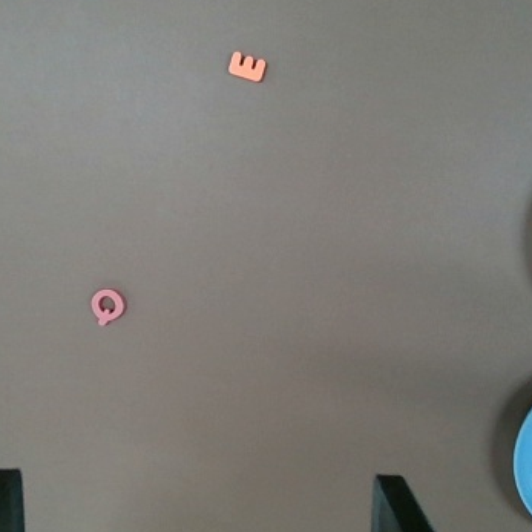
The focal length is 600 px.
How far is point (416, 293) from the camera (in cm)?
58.3
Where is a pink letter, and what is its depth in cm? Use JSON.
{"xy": [106, 305], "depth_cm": 60.6}
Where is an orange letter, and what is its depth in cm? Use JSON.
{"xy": [247, 66], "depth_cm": 55.1}
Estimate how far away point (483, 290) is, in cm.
57.8
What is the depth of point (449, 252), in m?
0.574
